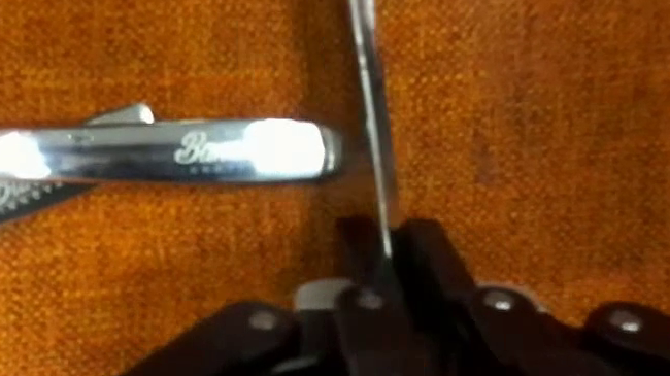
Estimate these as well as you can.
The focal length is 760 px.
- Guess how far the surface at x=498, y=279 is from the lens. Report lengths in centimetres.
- 17.1 cm
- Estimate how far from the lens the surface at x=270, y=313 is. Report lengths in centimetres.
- 12.0 cm
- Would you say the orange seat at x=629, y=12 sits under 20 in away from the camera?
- yes
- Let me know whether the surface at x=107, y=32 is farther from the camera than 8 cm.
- yes
